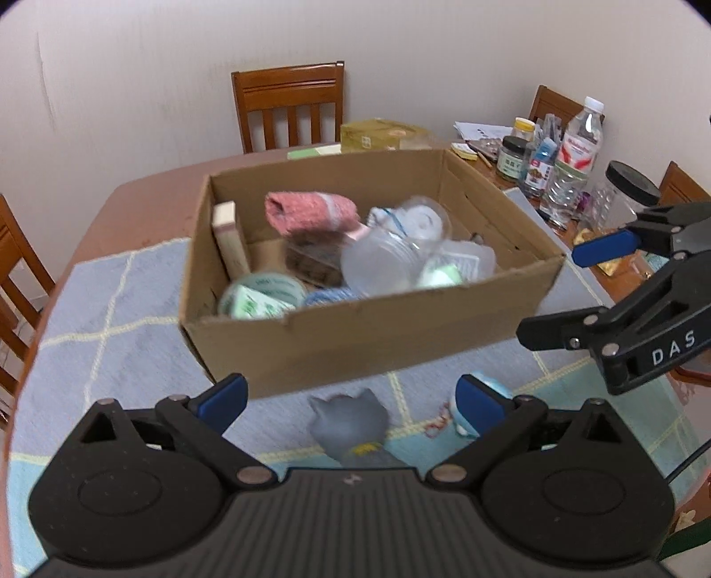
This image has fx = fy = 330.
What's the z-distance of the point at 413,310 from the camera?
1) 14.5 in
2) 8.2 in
2)
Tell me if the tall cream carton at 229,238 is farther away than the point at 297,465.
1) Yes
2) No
1)
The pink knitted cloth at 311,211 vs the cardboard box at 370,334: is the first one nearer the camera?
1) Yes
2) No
2)
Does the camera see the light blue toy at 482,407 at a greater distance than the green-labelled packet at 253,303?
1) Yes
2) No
2)
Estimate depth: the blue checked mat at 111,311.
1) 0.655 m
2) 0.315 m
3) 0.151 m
2)
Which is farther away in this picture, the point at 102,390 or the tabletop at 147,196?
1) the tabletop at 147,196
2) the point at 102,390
1)
